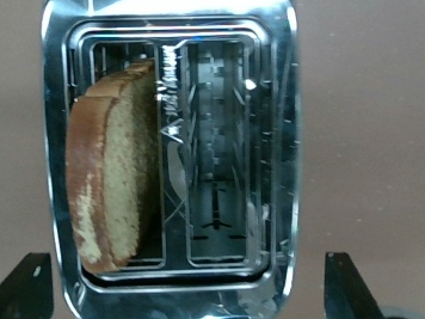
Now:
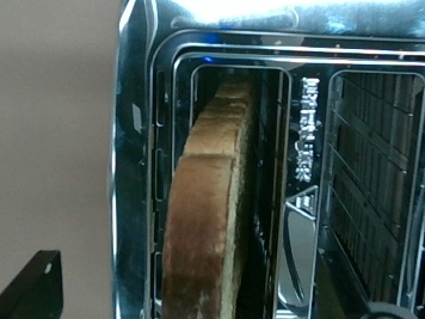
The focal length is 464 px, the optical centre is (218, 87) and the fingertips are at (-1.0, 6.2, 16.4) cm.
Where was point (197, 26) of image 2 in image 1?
[92, 17]
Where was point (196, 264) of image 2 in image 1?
[84, 154]
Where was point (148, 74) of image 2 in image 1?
[62, 49]
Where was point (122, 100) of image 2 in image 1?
[47, 69]
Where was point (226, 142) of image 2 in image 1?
[113, 90]
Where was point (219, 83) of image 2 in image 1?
[124, 61]
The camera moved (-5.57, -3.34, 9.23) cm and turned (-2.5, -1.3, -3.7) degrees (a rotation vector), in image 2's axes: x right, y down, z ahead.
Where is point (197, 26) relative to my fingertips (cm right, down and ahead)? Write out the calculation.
Same point in image 1: (92, 17)
Lens distortion: small
With the camera's turn undone = (92, 17) rotated by (2.5, 1.3, 3.7) degrees = (108, -11)
Parallax in x = 108 - 197 = -89 px
Pixels from centre = 108 - 218 = -110 px
Depth = (focal length * move right - pixels from centre * move ahead) / parallax = (464 * (-5.57) - (-110) * 9.23) / (-89) = (-2584.48 - (-1015.3)) / (-89) = -1569.18 / (-89) = 17.6 cm
Right of the camera = (x - centre x) * depth / focal length = (197 - 218) * 17.6 / 464 = -0.8 cm
Down from the camera = (y - centre y) * depth / focal length = (26 - 87) * 17.6 / 464 = -2.3 cm
From the fingertips = (right, down, depth) - fingertips = (-0.8, -2.3, 17.6) - (-1.0, 6.2, 16.4) = (0.2, -8.5, 1.2) cm
Would the fingertips close on that exact spot? no
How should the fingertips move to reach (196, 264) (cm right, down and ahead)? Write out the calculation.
Same point in image 1: (84, 154)
Lens distortion: small
With the camera's turn undone = (84, 154) rotated by (2.5, 1.3, 3.7) degrees = (93, 125)
Parallax in y = 125 - 264 = -139 px
Pixels from centre = 125 - 87 = 38 px
Depth = (focal length * move down - pixels from centre * move ahead) / parallax = (464 * (-3.34) - 38 * 9.23) / (-139) = (-1549.76 - 350.74) / (-139) = -1900.5 / (-139) = 13.7 cm
Right of the camera = (x - centre x) * depth / focal length = (196 - 218) * 13.7 / 464 = -0.6 cm
Down from the camera = (y - centre y) * depth / focal length = (264 - 87) * 13.7 / 464 = 5.2 cm
From the fingertips = (right, down, depth) - fingertips = (-0.6, 5.2, 13.7) - (-1.0, 6.2, 16.4) = (0.4, -1.0, -2.7) cm
Would the fingertips close on that exact spot? maybe
